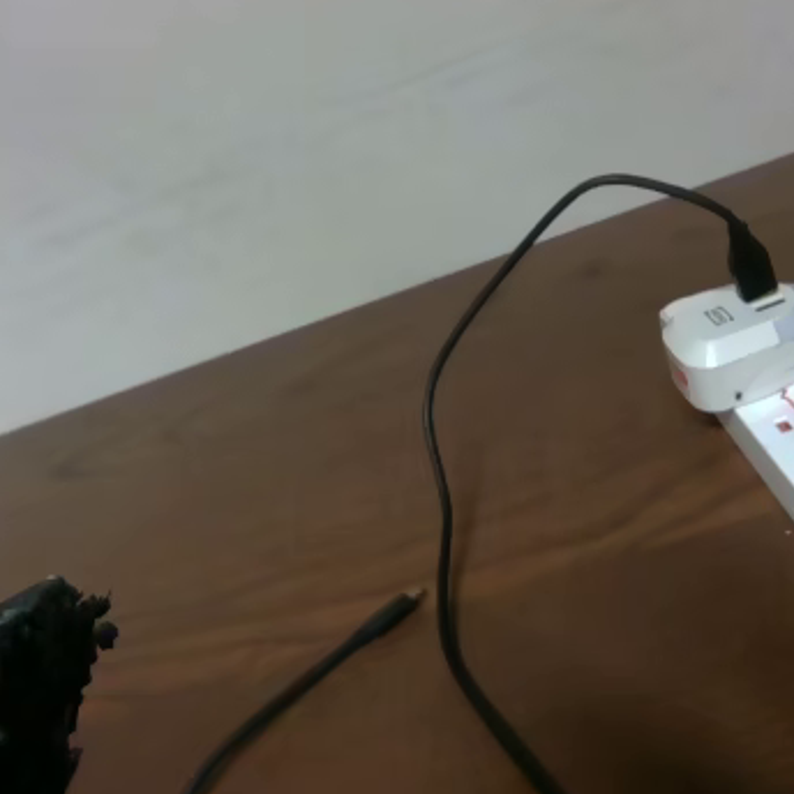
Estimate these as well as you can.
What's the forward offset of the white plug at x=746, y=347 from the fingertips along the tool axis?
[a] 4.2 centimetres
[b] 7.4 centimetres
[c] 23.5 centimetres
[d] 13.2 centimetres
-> [c]
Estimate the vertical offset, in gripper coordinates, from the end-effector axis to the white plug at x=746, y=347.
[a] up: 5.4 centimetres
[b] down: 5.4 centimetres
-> [b]
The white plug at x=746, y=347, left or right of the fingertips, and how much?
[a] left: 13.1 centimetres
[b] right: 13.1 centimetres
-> [b]
